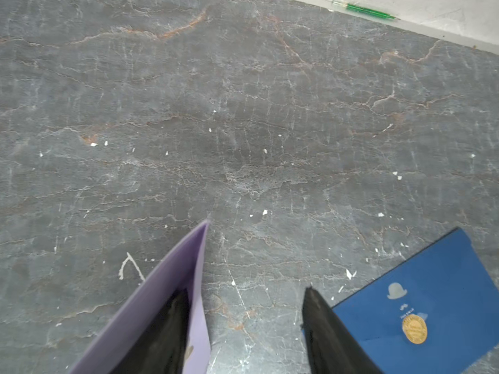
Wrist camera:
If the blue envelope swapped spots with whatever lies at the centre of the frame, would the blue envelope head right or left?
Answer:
left
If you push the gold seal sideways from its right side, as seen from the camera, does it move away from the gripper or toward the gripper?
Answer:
toward the gripper
